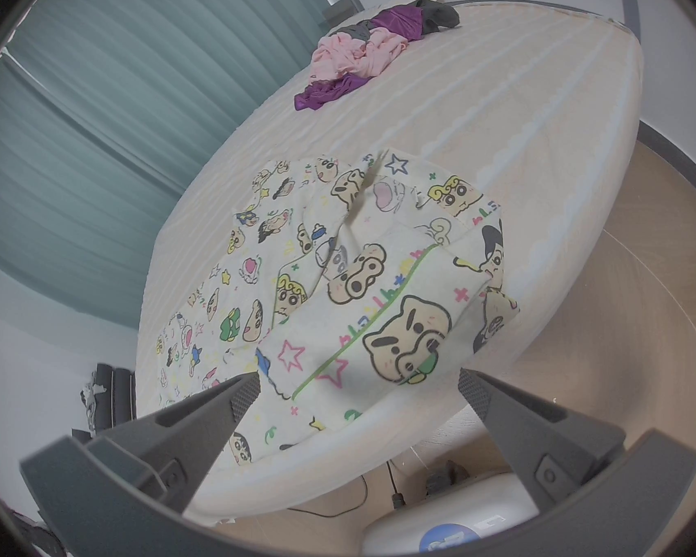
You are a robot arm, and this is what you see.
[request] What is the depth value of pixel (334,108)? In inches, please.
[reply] 14.5in.
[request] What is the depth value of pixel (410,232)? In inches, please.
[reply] 5.8in.
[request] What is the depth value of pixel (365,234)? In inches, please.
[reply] 8.0in.
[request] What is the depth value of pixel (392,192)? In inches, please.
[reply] 8.0in.
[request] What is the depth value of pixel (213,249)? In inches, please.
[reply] 15.5in.
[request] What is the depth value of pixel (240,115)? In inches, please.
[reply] 44.9in.
